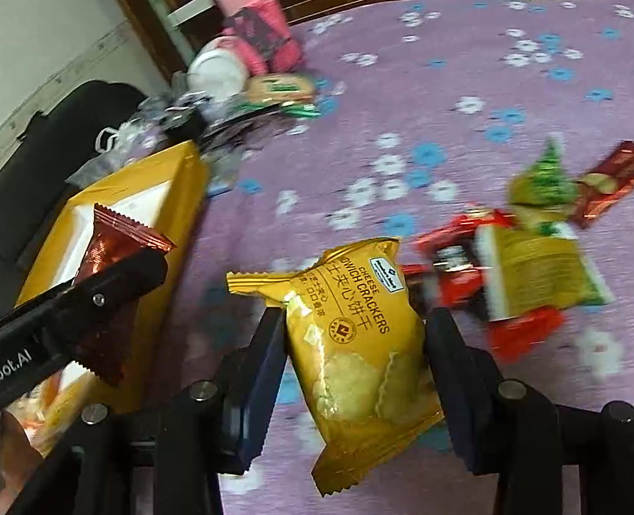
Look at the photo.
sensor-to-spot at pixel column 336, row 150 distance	32 centimeters
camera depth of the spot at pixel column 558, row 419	6 centimeters
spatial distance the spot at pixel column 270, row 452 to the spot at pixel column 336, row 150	24 centimeters
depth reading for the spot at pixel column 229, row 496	17 centimeters
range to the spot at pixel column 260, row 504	16 centimeters
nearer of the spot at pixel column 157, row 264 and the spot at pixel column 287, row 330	the spot at pixel column 287, row 330
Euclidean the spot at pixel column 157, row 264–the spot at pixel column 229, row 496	12 centimeters
